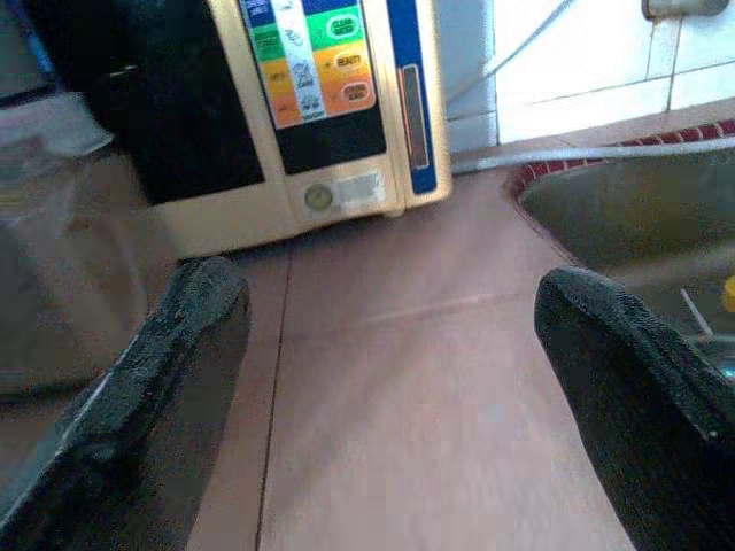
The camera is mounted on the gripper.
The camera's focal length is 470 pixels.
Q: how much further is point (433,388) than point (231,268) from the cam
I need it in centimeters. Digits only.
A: 12.0
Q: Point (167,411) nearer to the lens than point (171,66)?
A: yes
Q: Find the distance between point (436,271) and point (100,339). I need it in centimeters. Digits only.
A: 19.8
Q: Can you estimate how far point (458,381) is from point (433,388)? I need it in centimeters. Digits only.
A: 1.2
